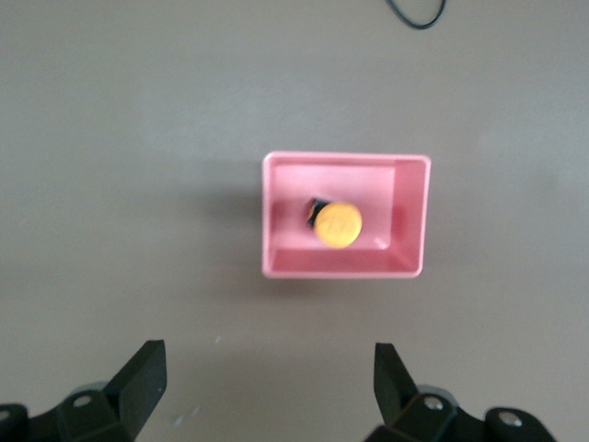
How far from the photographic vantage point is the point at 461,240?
1.300ft

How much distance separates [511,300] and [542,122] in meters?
0.20

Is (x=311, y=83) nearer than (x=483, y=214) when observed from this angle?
Yes

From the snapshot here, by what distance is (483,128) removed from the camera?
377 millimetres

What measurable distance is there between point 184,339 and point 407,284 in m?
0.26

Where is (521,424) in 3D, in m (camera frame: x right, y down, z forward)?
(0.059, 0.053, 0.093)

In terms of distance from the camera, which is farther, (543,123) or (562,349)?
(562,349)

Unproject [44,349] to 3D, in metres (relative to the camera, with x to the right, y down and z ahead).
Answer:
(-0.275, 0.138, 0.384)

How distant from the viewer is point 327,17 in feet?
1.15

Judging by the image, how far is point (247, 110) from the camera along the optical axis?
1.180 ft

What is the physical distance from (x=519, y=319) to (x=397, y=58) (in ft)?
1.07

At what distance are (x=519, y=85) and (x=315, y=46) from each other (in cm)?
22.0

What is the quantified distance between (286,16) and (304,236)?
0.22 meters

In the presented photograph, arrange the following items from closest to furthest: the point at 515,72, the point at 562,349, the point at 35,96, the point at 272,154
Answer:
the point at 272,154
the point at 35,96
the point at 515,72
the point at 562,349

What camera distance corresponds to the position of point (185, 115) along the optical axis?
0.36m

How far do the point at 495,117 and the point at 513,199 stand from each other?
92 millimetres

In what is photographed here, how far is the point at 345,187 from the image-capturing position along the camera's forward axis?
377 millimetres

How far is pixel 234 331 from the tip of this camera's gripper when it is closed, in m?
0.25

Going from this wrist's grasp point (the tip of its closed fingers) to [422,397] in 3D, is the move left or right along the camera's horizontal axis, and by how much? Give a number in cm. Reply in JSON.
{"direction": "right", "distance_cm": 4.9}

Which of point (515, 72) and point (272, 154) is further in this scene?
point (515, 72)

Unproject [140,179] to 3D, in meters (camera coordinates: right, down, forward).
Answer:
(-0.160, -0.044, 0.363)

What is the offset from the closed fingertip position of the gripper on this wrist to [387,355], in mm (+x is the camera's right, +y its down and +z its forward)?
(45, -10, -31)

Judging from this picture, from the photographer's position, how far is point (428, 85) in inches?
14.43

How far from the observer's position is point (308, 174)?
0.37 meters

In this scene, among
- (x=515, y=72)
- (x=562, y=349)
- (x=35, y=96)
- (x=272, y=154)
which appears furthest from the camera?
(x=562, y=349)

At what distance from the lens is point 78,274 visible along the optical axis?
0.37 m

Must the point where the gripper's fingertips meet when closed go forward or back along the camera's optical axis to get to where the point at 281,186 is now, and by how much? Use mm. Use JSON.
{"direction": "forward", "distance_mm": 209}
